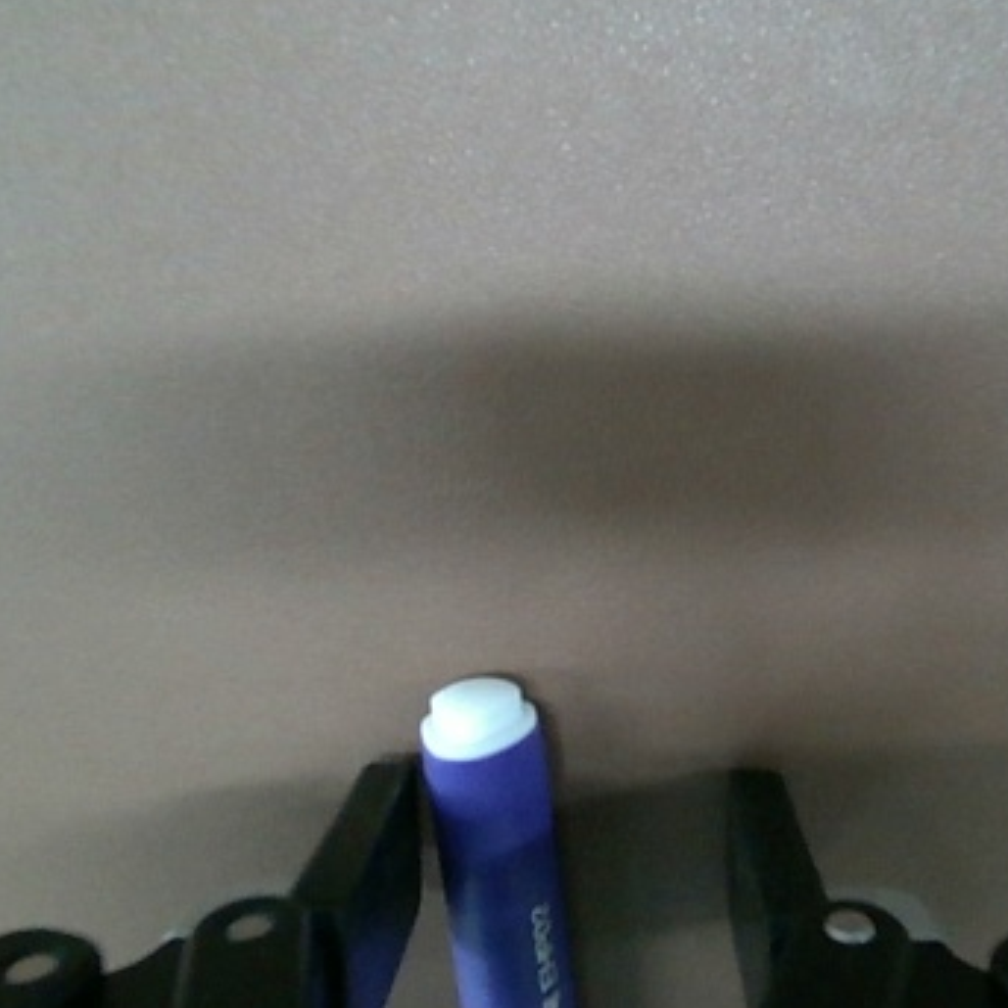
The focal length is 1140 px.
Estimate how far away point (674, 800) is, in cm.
15.0
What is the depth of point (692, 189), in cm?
13.4
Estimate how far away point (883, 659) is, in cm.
14.4
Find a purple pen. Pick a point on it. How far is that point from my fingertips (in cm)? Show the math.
Where the fingertips would meet: pixel (566, 828), depth ≈ 16.4 cm
Purple pen: pixel (483, 739), depth ≈ 14.1 cm
Ahead = object depth − fingertip depth = 14.1 − 16.4 = -2.3 cm
Right of the fingertips ≈ -0.9 cm
Down from the fingertips ≈ -2.0 cm
Straight-line distance = √(ahead² + right² + down²) = √((-2.3)² + (-0.9)² + (-2.0)²) = 3.2 cm
